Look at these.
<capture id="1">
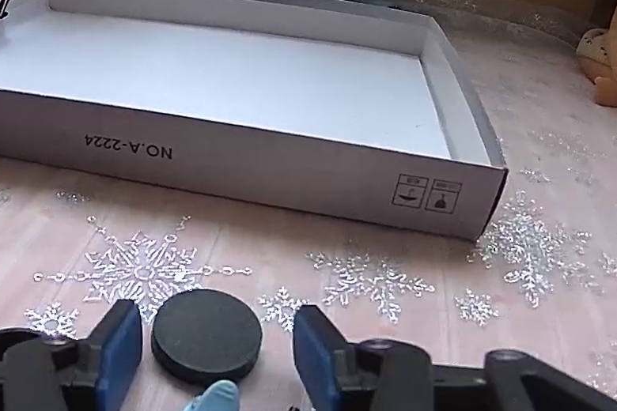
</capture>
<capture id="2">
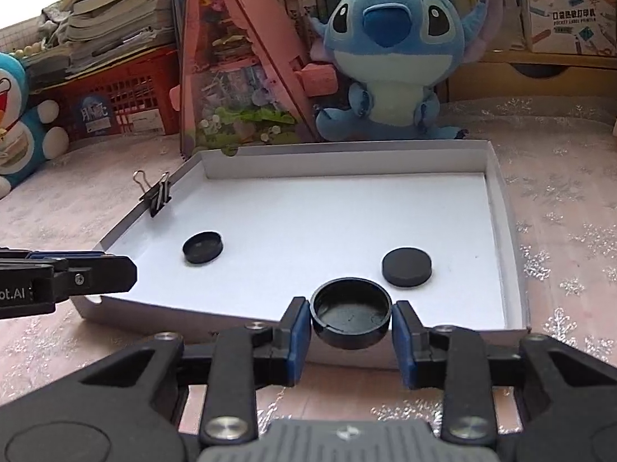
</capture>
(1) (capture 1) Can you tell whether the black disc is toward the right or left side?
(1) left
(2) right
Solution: 1
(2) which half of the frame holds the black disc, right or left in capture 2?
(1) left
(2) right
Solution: 2
